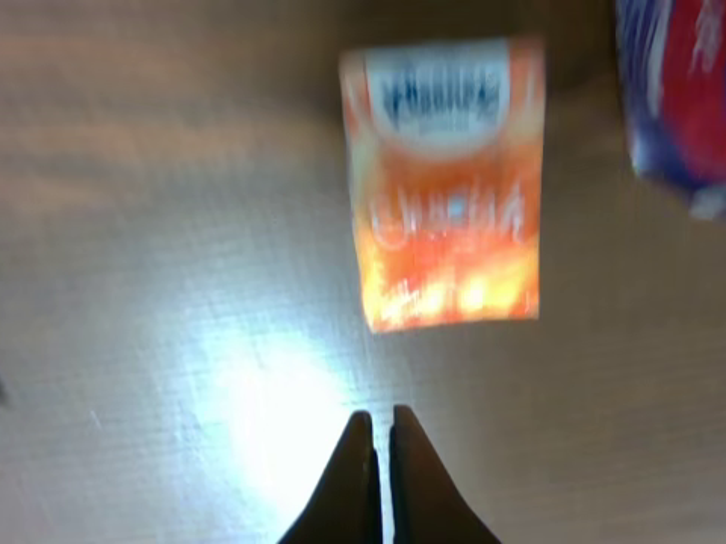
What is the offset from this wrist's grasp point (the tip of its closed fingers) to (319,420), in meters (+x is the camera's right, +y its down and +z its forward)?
(-0.017, 0.021, 0.087)

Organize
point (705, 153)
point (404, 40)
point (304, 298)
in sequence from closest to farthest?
point (705, 153) → point (404, 40) → point (304, 298)

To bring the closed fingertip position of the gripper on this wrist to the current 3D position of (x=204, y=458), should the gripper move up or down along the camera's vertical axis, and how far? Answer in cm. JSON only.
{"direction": "down", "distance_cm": 3.5}

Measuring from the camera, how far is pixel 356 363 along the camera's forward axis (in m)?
0.177

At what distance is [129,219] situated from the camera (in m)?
0.157

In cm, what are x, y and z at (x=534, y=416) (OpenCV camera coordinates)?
(6.6, 5.6, 18.8)

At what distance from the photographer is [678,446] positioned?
0.196 meters

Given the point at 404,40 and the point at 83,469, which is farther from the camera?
the point at 83,469

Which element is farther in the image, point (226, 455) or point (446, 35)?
point (226, 455)

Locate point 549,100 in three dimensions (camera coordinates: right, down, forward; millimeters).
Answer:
(60, -55, 155)

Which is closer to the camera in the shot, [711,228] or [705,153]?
[705,153]

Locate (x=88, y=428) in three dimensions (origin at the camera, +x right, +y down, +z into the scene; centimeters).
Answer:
(-9.9, 5.7, 17.7)

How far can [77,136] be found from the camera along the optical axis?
0.149 metres

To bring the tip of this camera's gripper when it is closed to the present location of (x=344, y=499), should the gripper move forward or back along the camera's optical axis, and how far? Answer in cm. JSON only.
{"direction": "back", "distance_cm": 3.2}

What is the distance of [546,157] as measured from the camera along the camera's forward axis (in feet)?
0.524

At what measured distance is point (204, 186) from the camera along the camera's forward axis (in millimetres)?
156

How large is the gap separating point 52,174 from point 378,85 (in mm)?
107

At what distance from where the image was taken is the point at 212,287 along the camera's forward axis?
0.543ft

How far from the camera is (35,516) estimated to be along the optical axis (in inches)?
7.34

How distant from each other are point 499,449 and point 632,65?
0.142 metres

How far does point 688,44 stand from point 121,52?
0.507ft

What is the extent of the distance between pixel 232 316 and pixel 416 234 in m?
0.077

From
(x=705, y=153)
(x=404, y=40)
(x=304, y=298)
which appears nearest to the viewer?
(x=705, y=153)

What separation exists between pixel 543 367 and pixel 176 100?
0.155m

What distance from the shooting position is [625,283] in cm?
17.4

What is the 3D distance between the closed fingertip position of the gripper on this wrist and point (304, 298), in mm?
81

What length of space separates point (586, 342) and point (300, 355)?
105 mm
